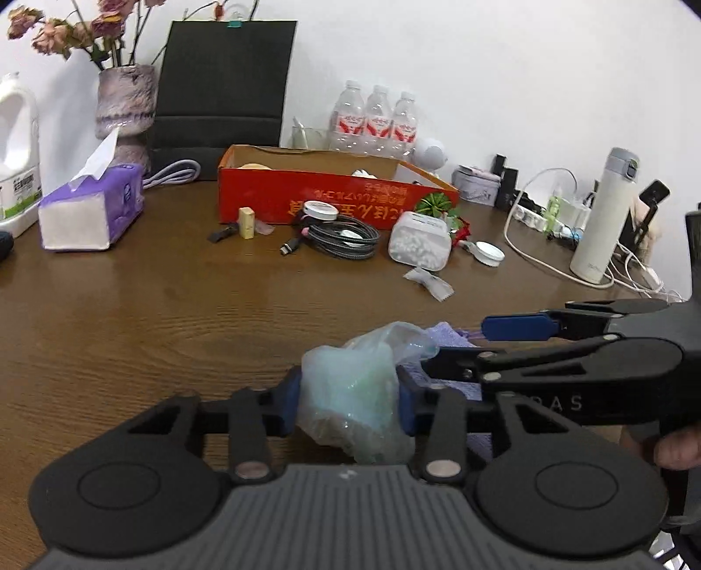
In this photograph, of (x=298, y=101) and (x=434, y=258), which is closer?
(x=434, y=258)

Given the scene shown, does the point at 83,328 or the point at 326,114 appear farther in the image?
the point at 326,114

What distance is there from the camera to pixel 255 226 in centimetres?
36.8

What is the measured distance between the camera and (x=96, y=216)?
0.255 meters

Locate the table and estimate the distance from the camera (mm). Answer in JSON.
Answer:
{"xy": [130, 315], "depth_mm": 209}

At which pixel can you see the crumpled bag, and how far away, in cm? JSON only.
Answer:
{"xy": [355, 395], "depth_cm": 12.0}

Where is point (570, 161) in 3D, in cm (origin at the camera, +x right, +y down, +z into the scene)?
(71.2, -42.8, 81.5)

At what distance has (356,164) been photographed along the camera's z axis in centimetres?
59.4

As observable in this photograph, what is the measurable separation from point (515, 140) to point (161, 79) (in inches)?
34.25

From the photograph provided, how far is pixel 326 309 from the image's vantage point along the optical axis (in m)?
0.260

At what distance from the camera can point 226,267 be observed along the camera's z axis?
29.0cm

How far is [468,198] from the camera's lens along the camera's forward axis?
0.744 metres

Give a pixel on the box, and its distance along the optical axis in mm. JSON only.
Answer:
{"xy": [306, 193], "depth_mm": 381}

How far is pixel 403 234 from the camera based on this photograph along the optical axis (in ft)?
1.112

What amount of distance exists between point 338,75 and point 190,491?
753mm

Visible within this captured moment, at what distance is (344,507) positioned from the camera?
0.049m

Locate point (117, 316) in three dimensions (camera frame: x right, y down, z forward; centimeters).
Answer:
(-17.9, 1.7, 20.5)

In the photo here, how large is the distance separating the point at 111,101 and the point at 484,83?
0.845 meters

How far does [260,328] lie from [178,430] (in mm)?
158

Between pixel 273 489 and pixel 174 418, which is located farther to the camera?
pixel 174 418
